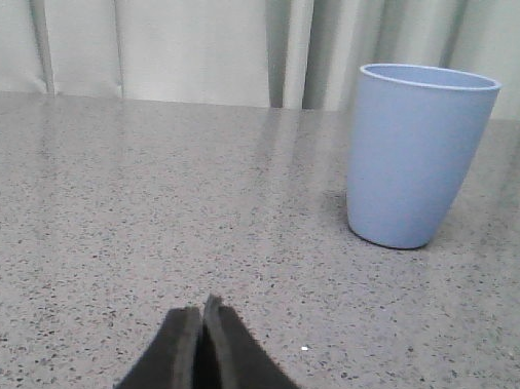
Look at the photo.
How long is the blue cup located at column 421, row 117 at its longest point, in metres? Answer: Roughly 0.119 m.
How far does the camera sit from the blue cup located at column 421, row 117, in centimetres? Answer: Around 27.5 cm.
